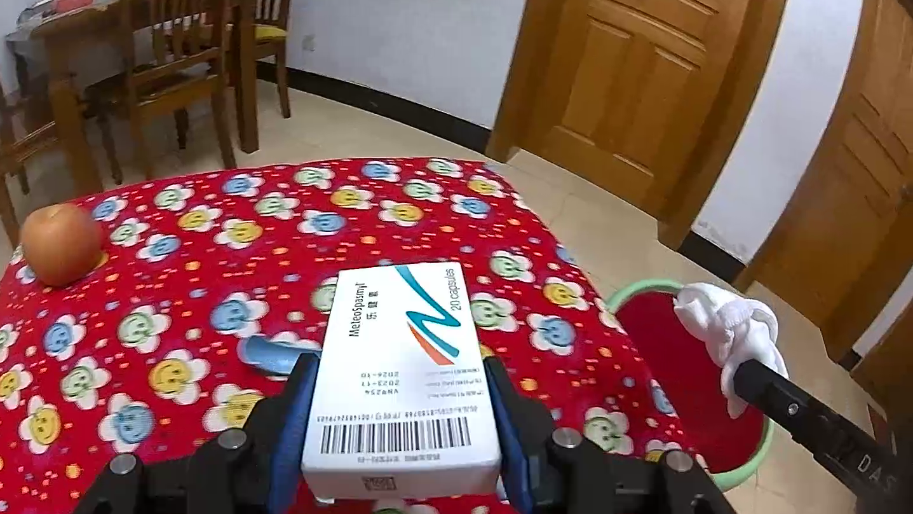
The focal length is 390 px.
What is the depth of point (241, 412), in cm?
19.9
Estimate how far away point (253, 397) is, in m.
0.207
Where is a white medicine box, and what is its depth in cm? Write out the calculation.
Location: (403, 383)
Opposite edges: (313, 389), (485, 376)
Apparent size = √((485 - 313)² + (389 - 376)²) = 172 px
Actual size ≈ 4.8 cm
Depth = focal length · actual size / apparent size = 390 · 4.8 / 172 = 10.9 cm
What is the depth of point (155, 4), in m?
0.705
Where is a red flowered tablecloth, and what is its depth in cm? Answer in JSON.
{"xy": [168, 289], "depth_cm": 25.2}
